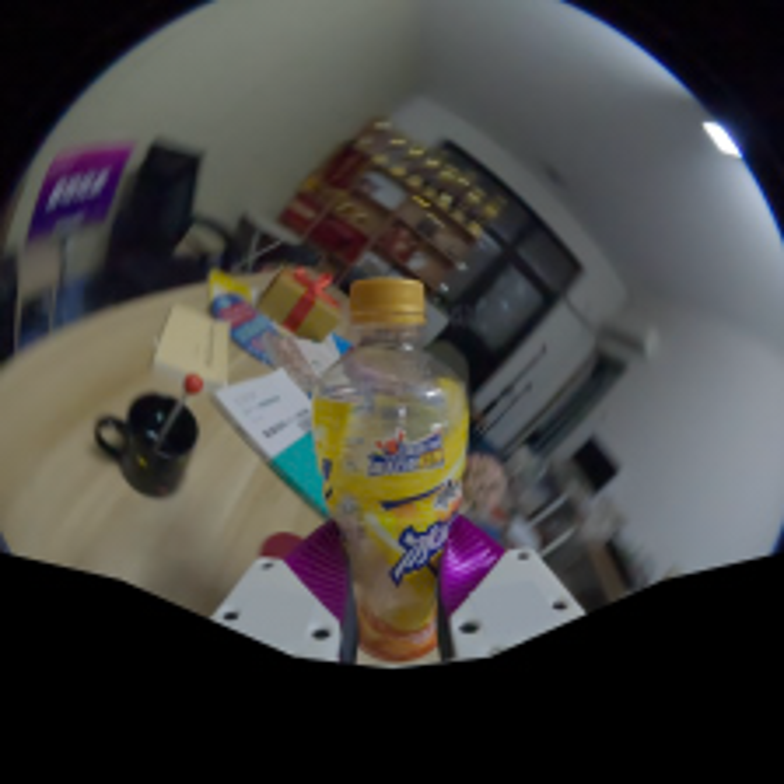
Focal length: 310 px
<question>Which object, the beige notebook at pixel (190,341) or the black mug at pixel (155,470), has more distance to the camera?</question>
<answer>The beige notebook</answer>
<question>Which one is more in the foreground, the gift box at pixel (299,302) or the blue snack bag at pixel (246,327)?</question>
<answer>The blue snack bag</answer>
